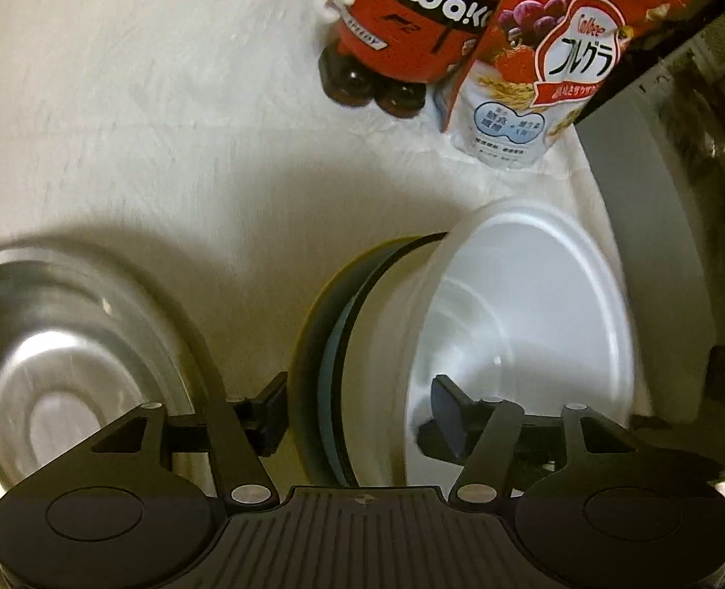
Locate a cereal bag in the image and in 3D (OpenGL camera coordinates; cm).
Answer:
(542, 80), at (12.4, 14.7, -21.5)

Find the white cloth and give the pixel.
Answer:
(158,157)

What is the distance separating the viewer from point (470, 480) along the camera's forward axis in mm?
64

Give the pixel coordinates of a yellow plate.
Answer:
(306,342)

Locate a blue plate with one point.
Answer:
(334, 362)

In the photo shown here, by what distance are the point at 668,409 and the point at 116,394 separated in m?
0.413

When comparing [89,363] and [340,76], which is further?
[340,76]

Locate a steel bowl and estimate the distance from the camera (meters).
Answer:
[70, 362], 0.150 meters

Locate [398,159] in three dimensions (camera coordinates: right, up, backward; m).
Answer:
(0.027, 0.101, -0.277)

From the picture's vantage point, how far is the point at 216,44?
0.222m

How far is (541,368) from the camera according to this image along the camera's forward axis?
17.5 cm

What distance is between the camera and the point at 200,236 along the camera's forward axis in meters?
0.208

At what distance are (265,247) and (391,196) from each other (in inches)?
3.88

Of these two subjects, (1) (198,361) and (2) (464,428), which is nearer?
(2) (464,428)

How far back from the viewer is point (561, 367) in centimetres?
16.7

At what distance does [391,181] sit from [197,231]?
5.48 inches

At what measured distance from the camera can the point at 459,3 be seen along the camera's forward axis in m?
0.173

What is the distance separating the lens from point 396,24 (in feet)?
0.634

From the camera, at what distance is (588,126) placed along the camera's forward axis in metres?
0.333

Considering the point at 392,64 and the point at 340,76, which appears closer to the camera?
the point at 392,64

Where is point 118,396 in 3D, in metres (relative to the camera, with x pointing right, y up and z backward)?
(-0.123, -0.051, -0.161)

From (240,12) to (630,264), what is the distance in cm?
40.2
